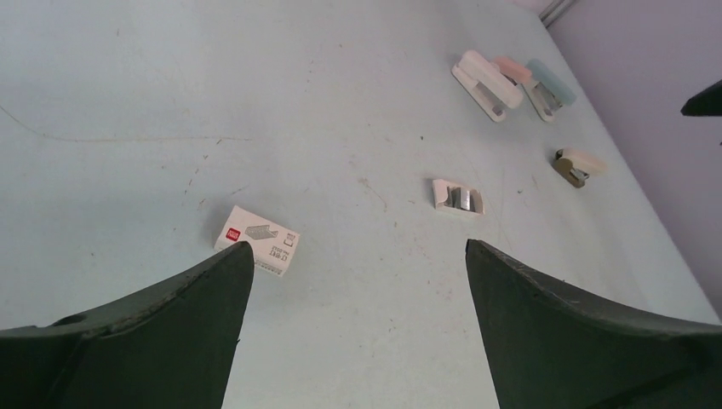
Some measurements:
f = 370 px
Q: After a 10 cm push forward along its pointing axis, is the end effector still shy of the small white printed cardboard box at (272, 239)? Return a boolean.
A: False
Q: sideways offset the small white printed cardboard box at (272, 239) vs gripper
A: Roughly 0.07 m to the left for the small white printed cardboard box at (272, 239).
